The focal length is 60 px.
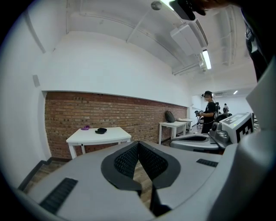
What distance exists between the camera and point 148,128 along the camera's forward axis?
179.2 cm

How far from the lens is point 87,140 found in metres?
0.610

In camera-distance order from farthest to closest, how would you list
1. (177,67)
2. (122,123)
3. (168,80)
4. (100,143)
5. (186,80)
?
(186,80), (177,67), (168,80), (122,123), (100,143)

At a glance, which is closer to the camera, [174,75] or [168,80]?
[168,80]

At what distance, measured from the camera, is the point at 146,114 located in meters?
1.766

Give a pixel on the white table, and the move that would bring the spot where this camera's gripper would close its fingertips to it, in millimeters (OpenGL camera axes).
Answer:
(113, 136), offset (-322, -307, -695)

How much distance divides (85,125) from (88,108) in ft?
1.068

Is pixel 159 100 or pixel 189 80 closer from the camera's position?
pixel 159 100

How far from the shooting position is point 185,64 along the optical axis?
7.178 feet

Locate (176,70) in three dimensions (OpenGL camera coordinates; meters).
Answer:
(1.820, 1.806, -2.491)

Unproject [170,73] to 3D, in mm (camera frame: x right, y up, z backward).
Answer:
(1373, 1504, -2359)

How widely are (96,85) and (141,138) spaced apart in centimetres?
160.2

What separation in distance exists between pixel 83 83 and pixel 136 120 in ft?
4.480

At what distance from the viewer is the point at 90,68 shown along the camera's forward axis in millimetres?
975

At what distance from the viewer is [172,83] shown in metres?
2.403

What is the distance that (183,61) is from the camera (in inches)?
81.35

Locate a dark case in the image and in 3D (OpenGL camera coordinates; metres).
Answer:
(101, 130), at (-0.546, -0.316, -0.904)

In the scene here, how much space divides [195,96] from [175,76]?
273.0 cm

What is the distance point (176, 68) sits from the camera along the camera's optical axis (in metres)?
2.462
